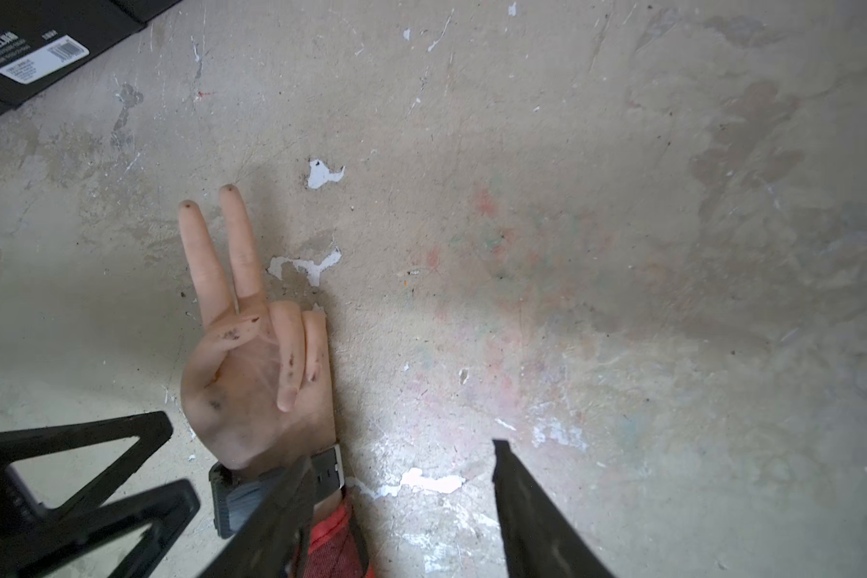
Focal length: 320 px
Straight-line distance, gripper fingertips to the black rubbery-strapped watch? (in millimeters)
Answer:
I'd put it at 133 millimetres.
